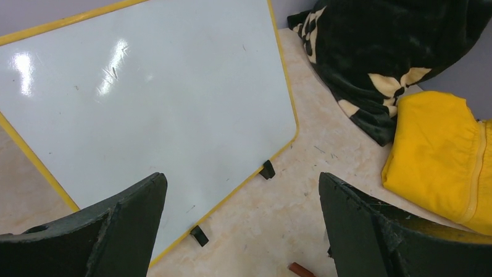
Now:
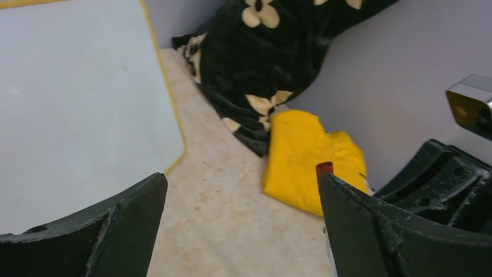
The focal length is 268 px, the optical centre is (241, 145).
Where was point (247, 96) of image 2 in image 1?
[370, 75]
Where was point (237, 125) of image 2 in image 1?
[355, 109]
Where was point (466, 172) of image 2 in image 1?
out of view
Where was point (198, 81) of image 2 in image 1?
[313, 61]
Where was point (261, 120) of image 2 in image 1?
[385, 103]
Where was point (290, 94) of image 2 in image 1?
[427, 71]
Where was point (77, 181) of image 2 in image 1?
[199, 156]
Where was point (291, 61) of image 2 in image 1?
[433, 30]
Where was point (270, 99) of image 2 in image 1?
[399, 79]
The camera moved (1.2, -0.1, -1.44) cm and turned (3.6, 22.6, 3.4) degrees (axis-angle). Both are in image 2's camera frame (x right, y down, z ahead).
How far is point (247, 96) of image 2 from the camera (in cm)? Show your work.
In image 1: (370, 75)
Lens distortion: small
With the camera's turn undone = (370, 75) rotated by (-3.6, -22.6, -3.4) degrees = (251, 95)
Disparity in x = 251 - 247 = 4 px, too small to triangulate
Depth by eye ≈ 63.3 cm
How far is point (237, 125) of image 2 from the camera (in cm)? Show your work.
In image 1: (355, 109)
Lens distortion: small
With the camera's turn undone = (355, 109) rotated by (-3.6, -22.6, -3.4) degrees = (241, 125)
Disparity in x = 241 - 237 = 4 px, too small to triangulate
Depth by eye ≈ 64.5 cm
